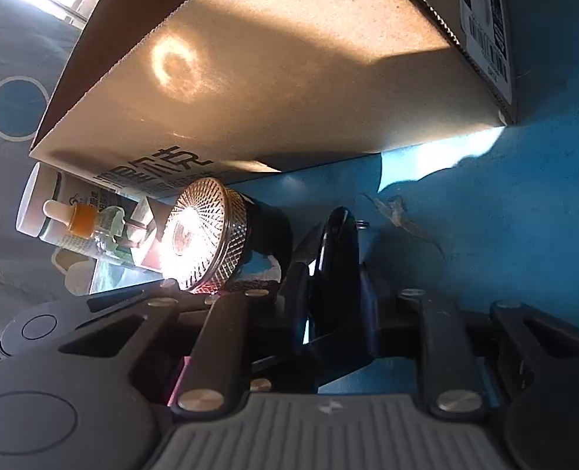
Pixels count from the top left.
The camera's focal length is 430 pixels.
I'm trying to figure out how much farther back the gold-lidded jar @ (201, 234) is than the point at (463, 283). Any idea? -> Around 51mm.
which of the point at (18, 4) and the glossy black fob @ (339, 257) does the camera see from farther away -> The point at (18, 4).
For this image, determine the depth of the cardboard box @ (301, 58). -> Around 135mm.
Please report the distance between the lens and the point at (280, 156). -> Around 224mm.
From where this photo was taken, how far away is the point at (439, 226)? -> Around 168mm.
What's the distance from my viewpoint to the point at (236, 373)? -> Around 69mm.
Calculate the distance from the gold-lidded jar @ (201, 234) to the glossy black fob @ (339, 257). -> Around 84mm.
